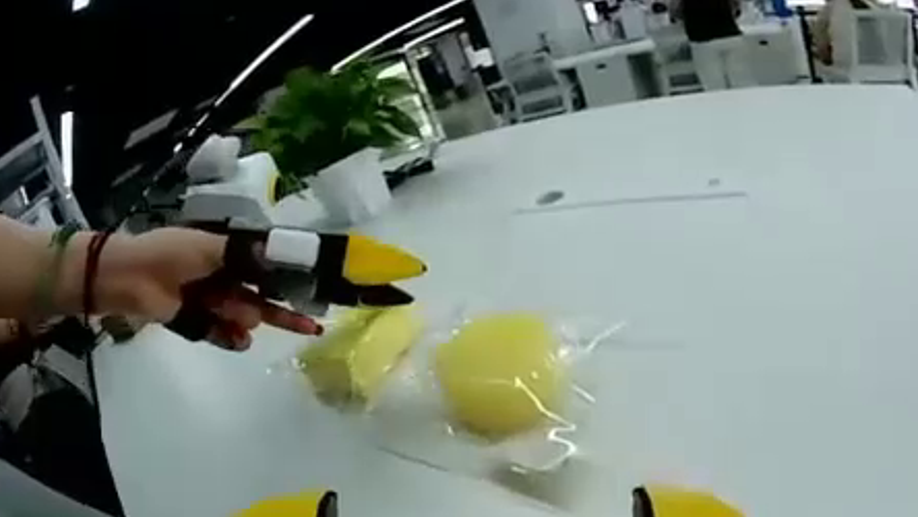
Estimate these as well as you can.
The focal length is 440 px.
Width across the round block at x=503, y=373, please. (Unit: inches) Approx. 3.0 inches.
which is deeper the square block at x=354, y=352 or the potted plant The potted plant.
